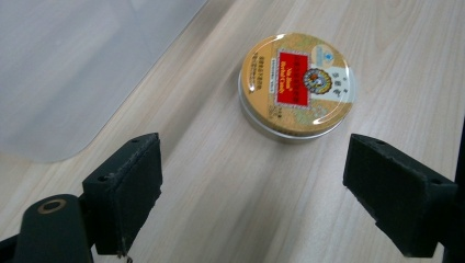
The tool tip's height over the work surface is 1.4 inches.
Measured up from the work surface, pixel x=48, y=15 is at 0.0 inches.
